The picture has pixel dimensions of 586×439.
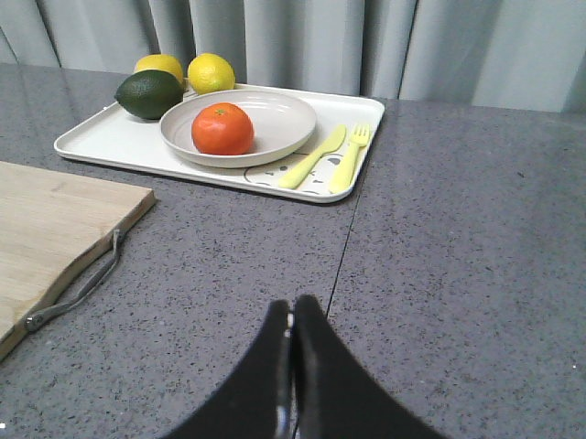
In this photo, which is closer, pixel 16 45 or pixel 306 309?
pixel 306 309

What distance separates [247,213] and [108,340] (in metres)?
0.180

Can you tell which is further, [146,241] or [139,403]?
[146,241]

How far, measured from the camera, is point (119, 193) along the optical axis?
0.463m

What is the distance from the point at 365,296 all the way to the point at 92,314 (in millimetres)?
216

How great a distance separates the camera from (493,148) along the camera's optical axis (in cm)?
56.6

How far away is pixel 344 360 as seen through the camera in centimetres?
8.2

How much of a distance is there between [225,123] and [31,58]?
1.821 ft

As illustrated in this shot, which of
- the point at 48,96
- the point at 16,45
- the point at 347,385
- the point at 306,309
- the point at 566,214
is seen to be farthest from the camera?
the point at 16,45

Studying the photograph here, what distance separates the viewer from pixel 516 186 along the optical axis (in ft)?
1.626

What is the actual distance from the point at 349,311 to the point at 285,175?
0.197 meters

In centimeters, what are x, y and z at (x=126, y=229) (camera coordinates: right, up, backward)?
(-15.7, -1.9, -43.4)

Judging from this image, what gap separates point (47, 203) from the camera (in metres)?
0.452

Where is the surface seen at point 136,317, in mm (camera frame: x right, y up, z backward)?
(-119, -85, -352)

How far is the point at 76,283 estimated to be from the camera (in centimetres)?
38.1

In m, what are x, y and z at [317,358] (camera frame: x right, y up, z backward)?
(0.005, -0.028, -0.083)

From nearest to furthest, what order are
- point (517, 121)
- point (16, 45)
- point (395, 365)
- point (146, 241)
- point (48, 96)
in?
1. point (395, 365)
2. point (146, 241)
3. point (517, 121)
4. point (48, 96)
5. point (16, 45)

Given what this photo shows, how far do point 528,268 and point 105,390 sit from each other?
0.347 m

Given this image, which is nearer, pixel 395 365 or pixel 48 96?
pixel 395 365

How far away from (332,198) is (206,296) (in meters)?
0.166

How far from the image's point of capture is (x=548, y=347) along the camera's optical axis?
1.066 ft

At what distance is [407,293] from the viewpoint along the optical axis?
369 millimetres

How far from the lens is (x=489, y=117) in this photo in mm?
637
